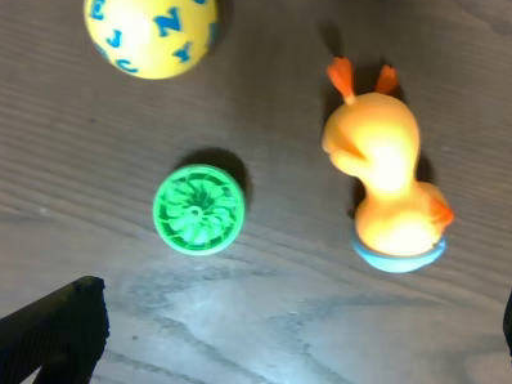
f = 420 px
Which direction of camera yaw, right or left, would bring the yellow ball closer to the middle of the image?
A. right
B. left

B

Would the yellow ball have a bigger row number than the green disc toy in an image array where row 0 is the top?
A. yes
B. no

B

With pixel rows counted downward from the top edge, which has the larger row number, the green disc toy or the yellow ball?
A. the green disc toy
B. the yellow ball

A

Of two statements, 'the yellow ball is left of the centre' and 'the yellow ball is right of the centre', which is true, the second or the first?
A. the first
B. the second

A

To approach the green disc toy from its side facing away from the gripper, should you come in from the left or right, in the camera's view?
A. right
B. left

B

